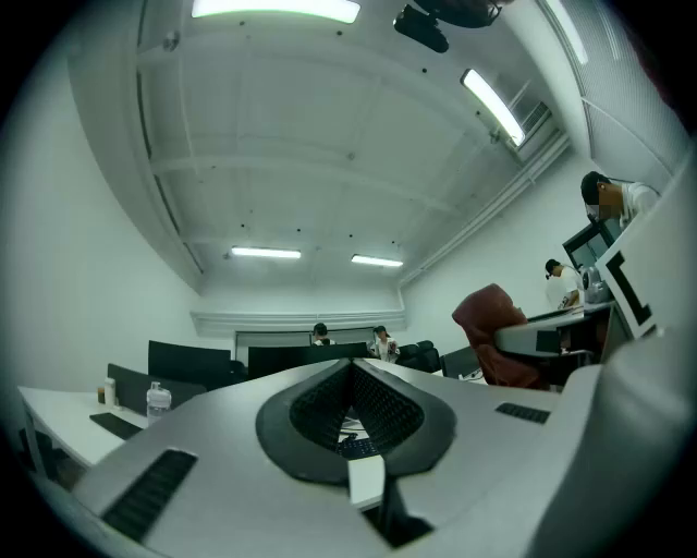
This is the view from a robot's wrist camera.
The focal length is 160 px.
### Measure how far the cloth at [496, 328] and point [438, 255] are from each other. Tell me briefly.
I'd say 363cm.

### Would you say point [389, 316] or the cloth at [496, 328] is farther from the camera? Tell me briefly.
It's point [389, 316].

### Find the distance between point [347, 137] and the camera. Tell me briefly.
I'd estimate 171cm.

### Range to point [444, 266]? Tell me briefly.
I'd say 332cm.

